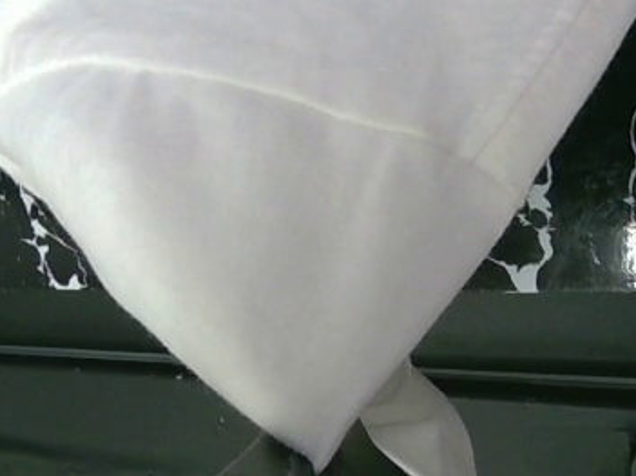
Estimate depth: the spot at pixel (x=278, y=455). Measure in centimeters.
10.2 centimetres
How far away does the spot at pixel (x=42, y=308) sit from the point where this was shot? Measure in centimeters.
34.9 centimetres
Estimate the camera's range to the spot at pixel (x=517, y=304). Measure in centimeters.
25.4 centimetres
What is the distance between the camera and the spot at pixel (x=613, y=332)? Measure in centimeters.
24.5 centimetres
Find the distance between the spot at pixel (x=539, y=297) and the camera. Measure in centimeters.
25.0 centimetres
